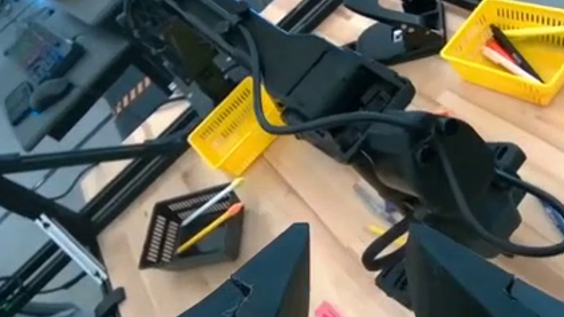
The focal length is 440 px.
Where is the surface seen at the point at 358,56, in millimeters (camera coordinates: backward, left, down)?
(-339, -60, -80)

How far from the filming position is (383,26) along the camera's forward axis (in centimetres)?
71.6

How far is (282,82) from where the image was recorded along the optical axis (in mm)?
346

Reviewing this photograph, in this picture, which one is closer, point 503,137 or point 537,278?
point 537,278

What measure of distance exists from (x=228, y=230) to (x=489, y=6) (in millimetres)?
478

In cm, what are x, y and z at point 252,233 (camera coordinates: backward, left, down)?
(-64.6, 4.2, 11.0)

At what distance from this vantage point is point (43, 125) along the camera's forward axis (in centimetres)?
107.7

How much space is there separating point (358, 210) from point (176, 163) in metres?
0.402

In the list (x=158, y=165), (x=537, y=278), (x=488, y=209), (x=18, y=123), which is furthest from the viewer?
(x=18, y=123)

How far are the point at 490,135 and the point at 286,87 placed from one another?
1.044 ft

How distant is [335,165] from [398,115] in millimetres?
351

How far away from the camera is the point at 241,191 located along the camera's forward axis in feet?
2.313

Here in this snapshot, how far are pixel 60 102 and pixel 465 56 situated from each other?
0.931 m

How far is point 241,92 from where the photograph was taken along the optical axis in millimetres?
762

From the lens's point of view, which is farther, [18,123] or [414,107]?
[18,123]

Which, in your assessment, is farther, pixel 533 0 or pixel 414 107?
pixel 533 0

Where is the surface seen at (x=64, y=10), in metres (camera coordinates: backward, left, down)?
(-1.244, 0.587, -0.404)

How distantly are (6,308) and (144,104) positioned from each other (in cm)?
207.2

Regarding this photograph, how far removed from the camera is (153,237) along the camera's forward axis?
686mm

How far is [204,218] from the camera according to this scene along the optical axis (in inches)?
26.97

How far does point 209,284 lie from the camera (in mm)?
638

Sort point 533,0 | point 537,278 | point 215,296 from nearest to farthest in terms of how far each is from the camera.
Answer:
point 215,296 → point 537,278 → point 533,0

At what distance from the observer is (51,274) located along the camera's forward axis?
33.24 inches
